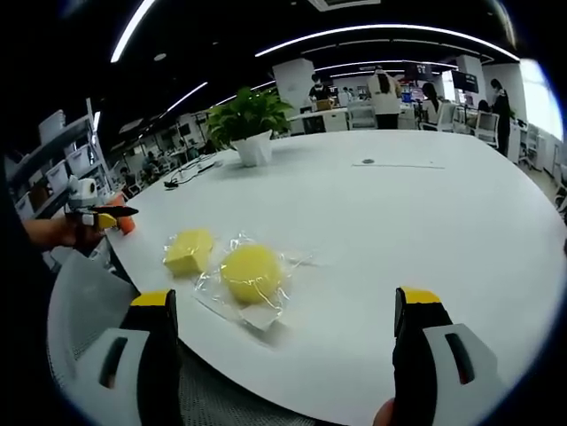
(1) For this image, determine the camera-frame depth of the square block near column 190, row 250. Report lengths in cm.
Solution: ~29.4 cm
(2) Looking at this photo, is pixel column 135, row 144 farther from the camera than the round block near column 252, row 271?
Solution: Yes
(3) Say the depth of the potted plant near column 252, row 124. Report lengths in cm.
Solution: ~66.1 cm
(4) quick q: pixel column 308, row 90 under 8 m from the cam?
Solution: Yes
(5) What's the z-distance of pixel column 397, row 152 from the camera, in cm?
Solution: ~55.4 cm
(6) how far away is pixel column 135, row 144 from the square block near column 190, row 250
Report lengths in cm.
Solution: ~663.6 cm
